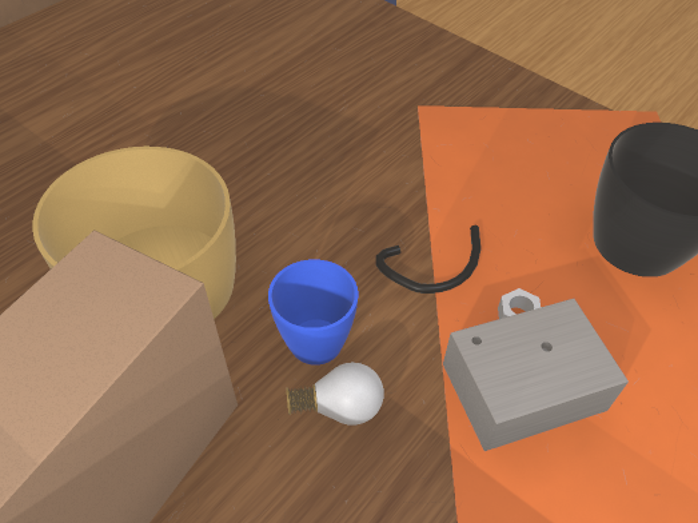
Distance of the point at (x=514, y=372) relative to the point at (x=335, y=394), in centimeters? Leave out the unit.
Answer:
10.4
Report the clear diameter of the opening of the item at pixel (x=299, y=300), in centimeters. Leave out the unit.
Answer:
4.9
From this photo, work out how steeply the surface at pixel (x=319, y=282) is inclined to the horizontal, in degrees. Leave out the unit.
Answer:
82
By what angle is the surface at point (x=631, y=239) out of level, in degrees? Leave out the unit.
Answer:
81
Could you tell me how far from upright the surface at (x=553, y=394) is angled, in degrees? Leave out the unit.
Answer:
90
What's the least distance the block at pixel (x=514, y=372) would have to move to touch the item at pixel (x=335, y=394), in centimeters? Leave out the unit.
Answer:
4.7
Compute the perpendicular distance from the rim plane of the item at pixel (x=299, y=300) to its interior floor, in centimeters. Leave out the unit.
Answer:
4.9
